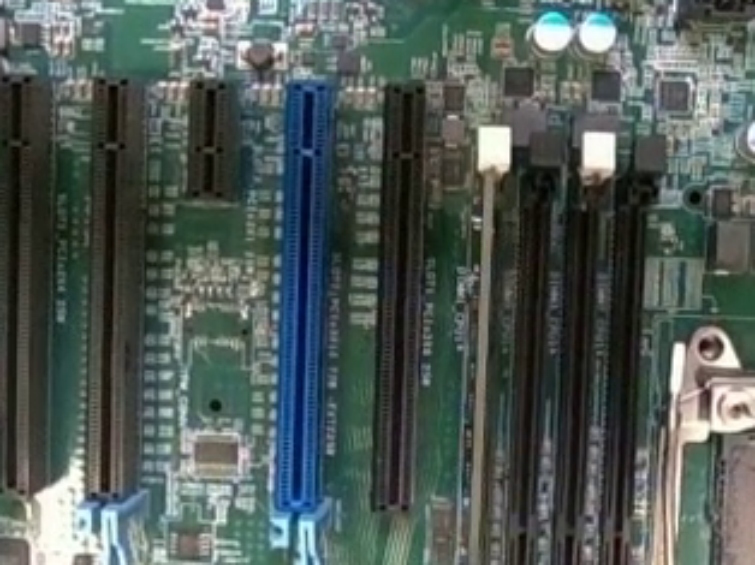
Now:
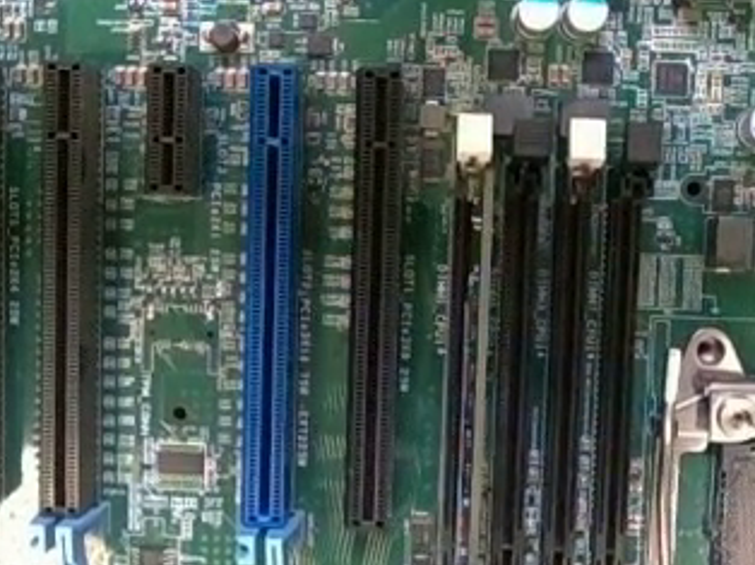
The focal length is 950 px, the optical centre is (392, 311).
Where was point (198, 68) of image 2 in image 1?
[235, 84]
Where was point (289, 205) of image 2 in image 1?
[322, 211]
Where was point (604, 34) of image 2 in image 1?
[612, 55]
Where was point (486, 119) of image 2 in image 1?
[505, 131]
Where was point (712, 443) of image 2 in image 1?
[713, 433]
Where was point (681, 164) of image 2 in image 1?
[683, 174]
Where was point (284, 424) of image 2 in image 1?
[315, 415]
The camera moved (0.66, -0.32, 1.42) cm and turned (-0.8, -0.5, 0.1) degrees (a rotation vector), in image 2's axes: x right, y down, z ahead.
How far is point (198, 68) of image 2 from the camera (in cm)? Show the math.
Match in image 1: (235, 84)
Lens distortion: small
Without the rotation = (235, 84) rotated by (0.8, 0.5, -0.1) degrees = (243, 71)
Disparity in x = 243 − 198 = 45 px
Pixels from centre = 243 − 392 = -149 px
Depth = (focal length × move right − pixels from centre × move ahead) / disparity = (950 × 0.66 − (-149) × 1.42) / 45 = (627 − (-211.58)) / 45 = 838.58 / 45 = 18.6 cm
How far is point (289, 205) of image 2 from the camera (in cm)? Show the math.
Match in image 1: (322, 211)
Lens distortion: small
Without the rotation = (322, 211) rotated by (0.8, 0.5, -0.1) degrees = (330, 198)
Disparity in x = 330 − 289 = 41 px
Pixels from centre = 330 − 392 = -62 px
Depth = (focal length × move right − pixels from centre × move ahead) / disparity = (950 × 0.66 − (-62) × 1.42) / 41 = (627 − (-88.04)) / 41 = 715.04 / 41 = 17.4 cm
